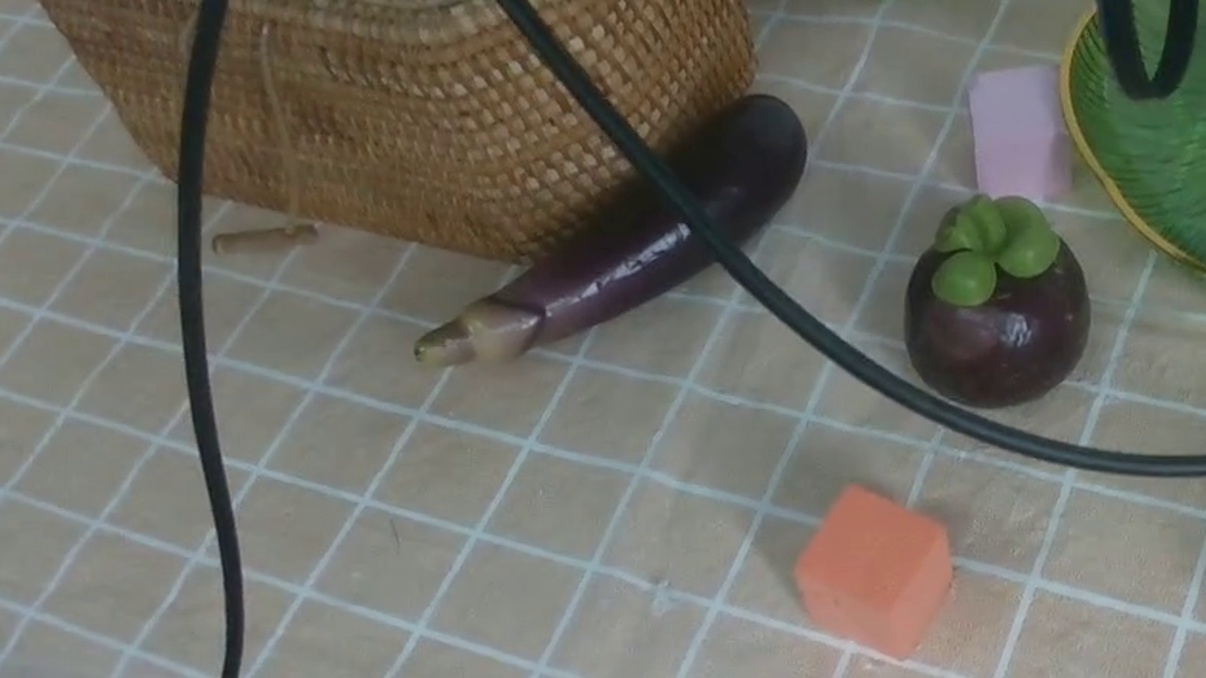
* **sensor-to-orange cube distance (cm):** 42.5
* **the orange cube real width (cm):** 4.8
